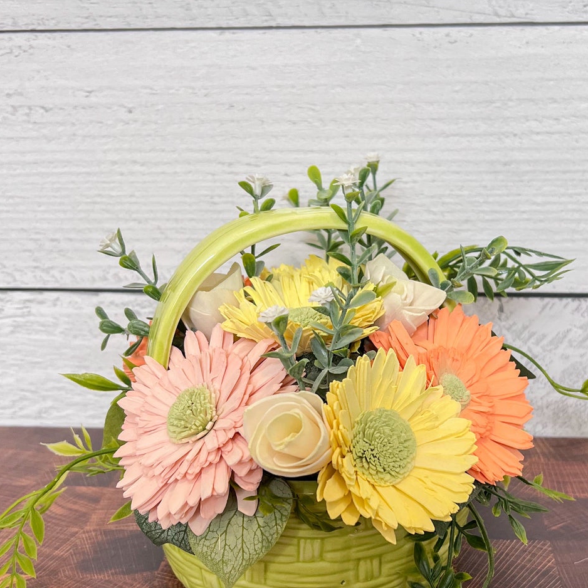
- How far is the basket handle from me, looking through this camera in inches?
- 20.6in
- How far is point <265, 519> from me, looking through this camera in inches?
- 19.5in
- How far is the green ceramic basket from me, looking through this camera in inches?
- 20.4in
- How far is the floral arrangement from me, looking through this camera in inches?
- 18.8in
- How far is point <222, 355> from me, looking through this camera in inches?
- 20.0in
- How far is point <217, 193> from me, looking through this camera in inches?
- 27.3in
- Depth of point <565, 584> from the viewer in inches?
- 23.1in
